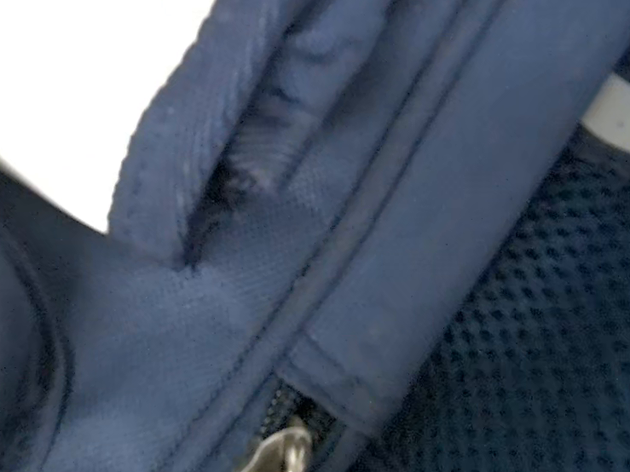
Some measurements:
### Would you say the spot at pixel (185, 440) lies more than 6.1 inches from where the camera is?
nope

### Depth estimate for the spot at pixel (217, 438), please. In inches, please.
3.6 inches

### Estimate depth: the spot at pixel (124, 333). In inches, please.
3.6 inches

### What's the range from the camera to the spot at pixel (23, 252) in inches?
3.5 inches

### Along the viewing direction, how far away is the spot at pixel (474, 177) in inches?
3.5 inches

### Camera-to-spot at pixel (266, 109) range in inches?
3.2 inches

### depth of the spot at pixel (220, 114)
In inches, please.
3.0 inches

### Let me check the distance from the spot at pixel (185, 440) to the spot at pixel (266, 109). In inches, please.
2.0 inches

